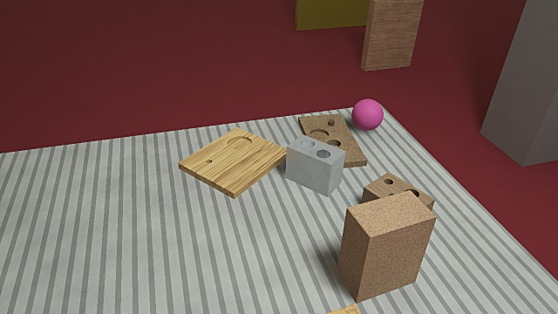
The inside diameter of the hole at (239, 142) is 4 centimeters.
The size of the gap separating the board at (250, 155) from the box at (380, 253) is 19 centimeters.
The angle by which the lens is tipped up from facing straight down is 54°.
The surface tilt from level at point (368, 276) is 90°.
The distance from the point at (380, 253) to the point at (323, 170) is 19 centimeters.
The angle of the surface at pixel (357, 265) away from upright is 0°.
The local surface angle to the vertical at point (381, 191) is 89°.
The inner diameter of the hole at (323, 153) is 2 centimeters.
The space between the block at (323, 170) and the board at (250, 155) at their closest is 3 centimeters.
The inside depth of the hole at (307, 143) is 1 centimeter.
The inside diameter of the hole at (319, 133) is 3 centimeters.
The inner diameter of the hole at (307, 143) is 2 centimeters.
